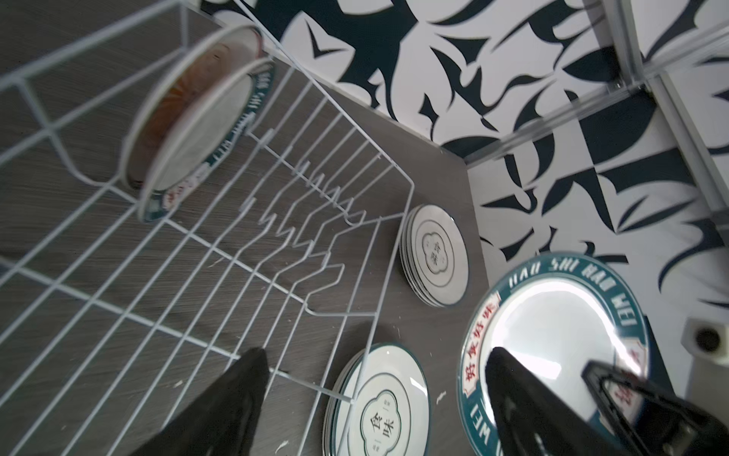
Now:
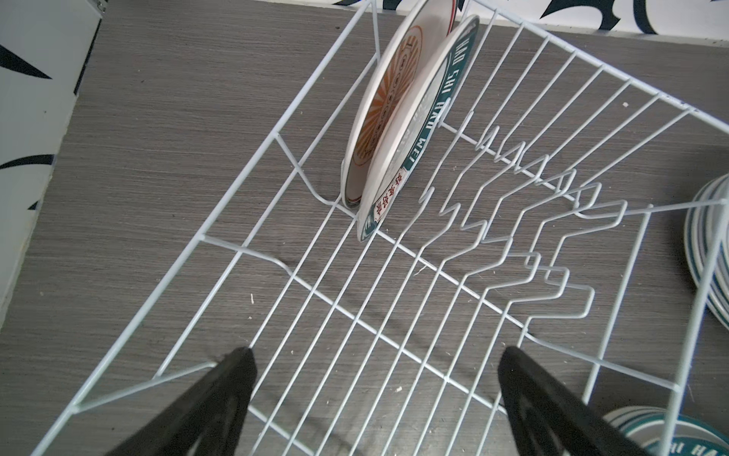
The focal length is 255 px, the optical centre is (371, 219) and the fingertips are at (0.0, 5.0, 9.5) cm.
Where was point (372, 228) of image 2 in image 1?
[159, 214]
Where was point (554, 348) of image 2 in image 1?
[324, 315]
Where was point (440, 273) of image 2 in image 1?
[235, 262]
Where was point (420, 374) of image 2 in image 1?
[202, 362]
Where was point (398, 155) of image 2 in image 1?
[194, 145]
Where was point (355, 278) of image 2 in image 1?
[129, 272]
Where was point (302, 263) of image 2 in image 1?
[35, 254]
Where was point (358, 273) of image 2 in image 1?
[134, 267]
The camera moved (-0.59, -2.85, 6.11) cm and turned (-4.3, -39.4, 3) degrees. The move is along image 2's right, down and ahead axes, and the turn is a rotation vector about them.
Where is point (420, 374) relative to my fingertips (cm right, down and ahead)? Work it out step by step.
Same point in image 1: (202, 362)
Lens distortion: small
With the camera's turn undone = (202, 362) rotated by (4.3, 39.4, -3) degrees = (405, 321)
Parallax in y = 321 - 374 = -53 px
Pixels from centre = 321 - 219 = 102 px
Depth = (focal length * move down - pixels from centre * move ahead) / parallax = (255 * (-2.85) - 102 * 6.11) / (-53) = (-726.75 - 623.22) / (-53) = -1349.97 / (-53) = 25.5 cm
Right of the camera: about 4.9 cm
Down from the camera: about 14.6 cm
Offset = (right, down, depth) - fingertips = (4.9, 14.6, 25.5) - (0.0, 5.0, 9.5) = (4.9, 9.6, 16.0) cm
Between the fingers? no
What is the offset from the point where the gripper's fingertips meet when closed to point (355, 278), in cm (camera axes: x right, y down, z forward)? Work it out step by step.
Same point in image 1: (129, 272)
Lens distortion: small
With the camera's turn undone = (129, 272) rotated by (4.3, 39.4, -3) degrees = (355, 245)
Parallax in y = 245 - 278 = -33 px
Pixels from centre = 245 - 219 = 26 px
Depth = (focal length * move down - pixels from centre * move ahead) / parallax = (255 * (-2.85) - 26 * 6.11) / (-33) = (-726.75 - 158.86) / (-33) = -885.61 / (-33) = 26.8 cm
Right of the camera: about -1.7 cm
Down from the camera: about 5.8 cm
Offset = (right, down, depth) - fingertips = (-1.7, 5.8, 26.8) - (0.0, 5.0, 9.5) = (-1.7, 0.8, 17.3) cm
Between the fingers? no
